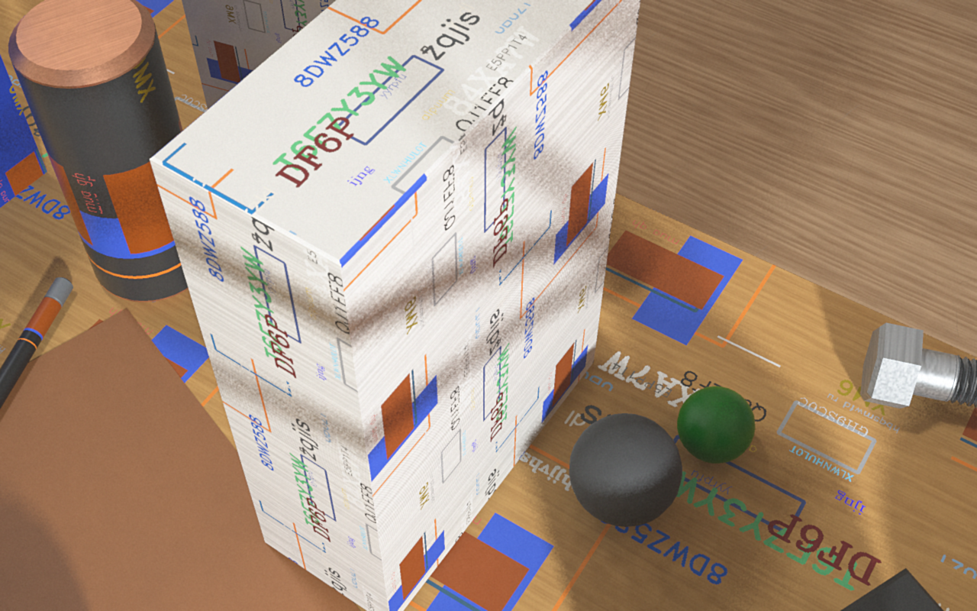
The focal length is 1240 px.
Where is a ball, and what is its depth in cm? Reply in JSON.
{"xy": [625, 470], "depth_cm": 45.0}
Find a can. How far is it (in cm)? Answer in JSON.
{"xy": [105, 133], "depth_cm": 46.0}
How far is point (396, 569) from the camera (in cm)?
42.8
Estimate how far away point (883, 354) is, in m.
0.493
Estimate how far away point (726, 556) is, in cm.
47.3
